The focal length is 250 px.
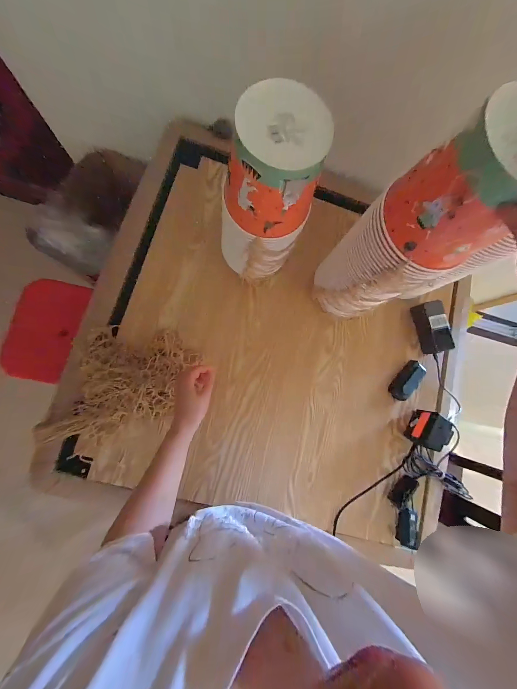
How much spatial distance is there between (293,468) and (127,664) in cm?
43.4

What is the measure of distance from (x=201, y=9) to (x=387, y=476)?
117.0 centimetres

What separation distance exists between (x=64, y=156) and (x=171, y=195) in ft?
1.309

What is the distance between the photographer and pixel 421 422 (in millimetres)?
581

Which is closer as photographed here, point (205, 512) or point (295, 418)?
point (205, 512)

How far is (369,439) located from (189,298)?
21.66 inches

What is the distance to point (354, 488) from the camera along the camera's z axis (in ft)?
1.912

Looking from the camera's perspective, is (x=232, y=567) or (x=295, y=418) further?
(x=295, y=418)

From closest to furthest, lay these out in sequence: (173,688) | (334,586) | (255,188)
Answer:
1. (173,688)
2. (334,586)
3. (255,188)

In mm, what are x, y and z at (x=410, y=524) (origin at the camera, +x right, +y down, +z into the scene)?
(351, 416, 570)

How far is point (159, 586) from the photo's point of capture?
0.231 metres

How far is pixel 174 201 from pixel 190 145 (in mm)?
149

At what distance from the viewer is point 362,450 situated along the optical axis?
0.597 m

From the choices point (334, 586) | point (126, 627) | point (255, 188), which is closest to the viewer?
point (126, 627)

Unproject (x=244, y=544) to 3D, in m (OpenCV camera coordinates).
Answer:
(-0.016, 0.226, 0.279)

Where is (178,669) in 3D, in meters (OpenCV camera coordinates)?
(-0.057, 0.232, 0.176)

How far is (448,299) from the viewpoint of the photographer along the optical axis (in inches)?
27.21

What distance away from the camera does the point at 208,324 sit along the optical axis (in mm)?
582

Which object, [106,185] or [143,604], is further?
[106,185]

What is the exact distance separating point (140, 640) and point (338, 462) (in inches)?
19.34

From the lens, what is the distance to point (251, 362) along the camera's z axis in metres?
0.582

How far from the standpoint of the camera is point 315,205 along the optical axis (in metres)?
0.665

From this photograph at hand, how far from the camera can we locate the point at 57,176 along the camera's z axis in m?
0.712
